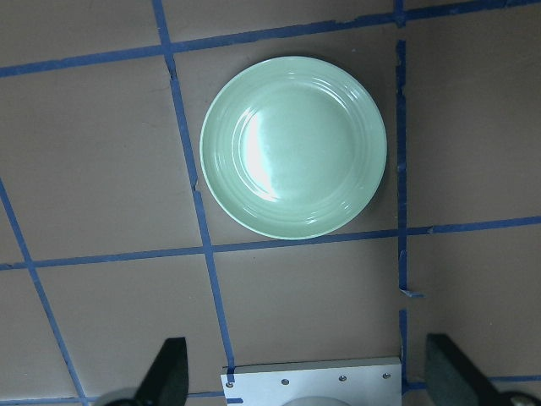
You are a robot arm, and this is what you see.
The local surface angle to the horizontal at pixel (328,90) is 15°.
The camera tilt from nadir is 21°.
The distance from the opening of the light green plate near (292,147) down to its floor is 11 mm.
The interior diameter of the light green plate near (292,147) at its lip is 186 mm.
